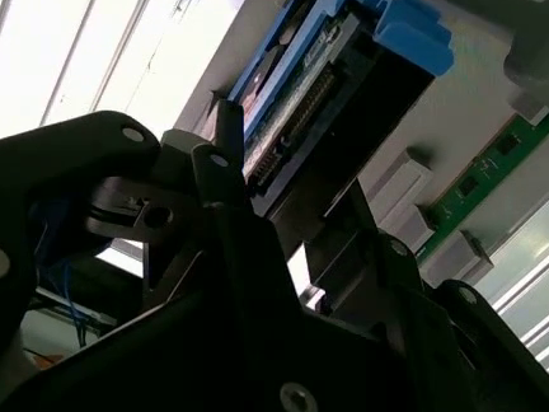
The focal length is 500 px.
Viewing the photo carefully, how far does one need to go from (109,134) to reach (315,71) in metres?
0.055

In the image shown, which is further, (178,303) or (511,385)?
(511,385)

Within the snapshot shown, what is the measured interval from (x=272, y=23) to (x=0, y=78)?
0.154 metres

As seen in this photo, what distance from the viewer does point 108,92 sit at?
10.75 inches

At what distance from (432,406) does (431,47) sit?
7.0 cm

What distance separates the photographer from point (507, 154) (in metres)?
0.269

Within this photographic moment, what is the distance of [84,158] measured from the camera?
0.092 meters

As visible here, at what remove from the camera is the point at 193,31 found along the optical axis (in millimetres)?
257

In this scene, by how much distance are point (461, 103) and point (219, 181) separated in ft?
0.663

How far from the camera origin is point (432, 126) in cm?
27.7

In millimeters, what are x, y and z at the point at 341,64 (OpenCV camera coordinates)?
(15, -33, 118)

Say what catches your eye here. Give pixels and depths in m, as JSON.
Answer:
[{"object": "disk", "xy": [327, 83], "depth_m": 0.121}]

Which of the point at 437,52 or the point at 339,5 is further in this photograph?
the point at 339,5

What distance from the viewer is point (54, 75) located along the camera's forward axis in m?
0.267

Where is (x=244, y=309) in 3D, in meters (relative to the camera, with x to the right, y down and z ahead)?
(-0.005, 0.016, 0.077)

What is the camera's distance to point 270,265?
0.090 m

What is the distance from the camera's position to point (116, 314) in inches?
46.61

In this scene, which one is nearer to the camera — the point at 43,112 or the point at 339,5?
the point at 339,5
